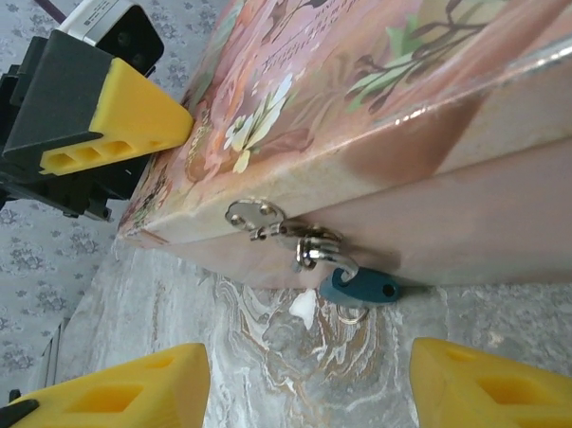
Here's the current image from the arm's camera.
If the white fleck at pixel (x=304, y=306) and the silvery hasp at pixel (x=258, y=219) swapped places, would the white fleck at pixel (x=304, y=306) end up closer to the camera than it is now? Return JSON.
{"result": "yes"}
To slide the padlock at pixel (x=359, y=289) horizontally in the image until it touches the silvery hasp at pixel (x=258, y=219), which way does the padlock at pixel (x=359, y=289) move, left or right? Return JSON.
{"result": "left"}
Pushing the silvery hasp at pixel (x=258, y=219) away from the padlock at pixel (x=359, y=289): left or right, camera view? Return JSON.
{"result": "left"}
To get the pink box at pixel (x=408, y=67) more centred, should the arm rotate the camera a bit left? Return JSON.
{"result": "no"}
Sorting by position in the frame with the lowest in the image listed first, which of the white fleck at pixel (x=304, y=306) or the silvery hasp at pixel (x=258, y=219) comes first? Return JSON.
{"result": "the white fleck"}
